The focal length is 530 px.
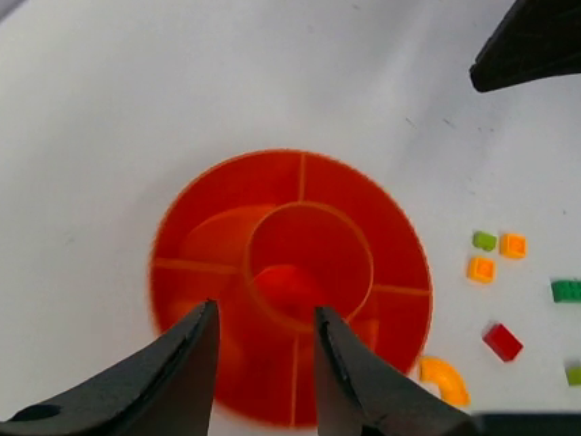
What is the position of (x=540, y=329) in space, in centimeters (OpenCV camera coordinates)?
(19.0, 8.4, 39.8)

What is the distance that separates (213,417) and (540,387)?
0.237 metres

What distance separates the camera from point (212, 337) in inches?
5.42

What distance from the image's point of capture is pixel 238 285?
0.854 feet

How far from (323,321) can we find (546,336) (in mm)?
336

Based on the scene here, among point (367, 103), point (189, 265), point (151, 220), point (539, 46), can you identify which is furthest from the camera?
point (367, 103)

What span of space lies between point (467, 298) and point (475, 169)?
113mm

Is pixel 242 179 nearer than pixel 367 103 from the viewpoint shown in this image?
Yes

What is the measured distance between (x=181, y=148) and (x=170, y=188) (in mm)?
33

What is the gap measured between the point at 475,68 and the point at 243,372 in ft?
0.610

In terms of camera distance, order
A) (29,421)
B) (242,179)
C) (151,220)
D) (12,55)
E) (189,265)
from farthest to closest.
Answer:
(12,55) > (151,220) > (242,179) > (189,265) > (29,421)

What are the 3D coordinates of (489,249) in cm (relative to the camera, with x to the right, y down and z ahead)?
(15.3, 2.4, 41.0)

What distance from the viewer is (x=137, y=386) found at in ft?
0.277

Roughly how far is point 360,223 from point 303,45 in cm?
19.3

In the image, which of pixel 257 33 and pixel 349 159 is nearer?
pixel 349 159

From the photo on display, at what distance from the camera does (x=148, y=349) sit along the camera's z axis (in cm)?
10.5

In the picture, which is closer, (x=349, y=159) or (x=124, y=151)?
(x=124, y=151)

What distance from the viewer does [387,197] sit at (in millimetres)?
301

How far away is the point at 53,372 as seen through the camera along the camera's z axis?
309mm

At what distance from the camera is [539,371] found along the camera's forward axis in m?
0.384

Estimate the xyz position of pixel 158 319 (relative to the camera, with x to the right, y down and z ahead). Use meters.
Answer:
(-0.062, 0.048, 0.245)

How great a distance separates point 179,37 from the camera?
0.424 metres

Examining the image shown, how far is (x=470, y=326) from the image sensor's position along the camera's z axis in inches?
15.17
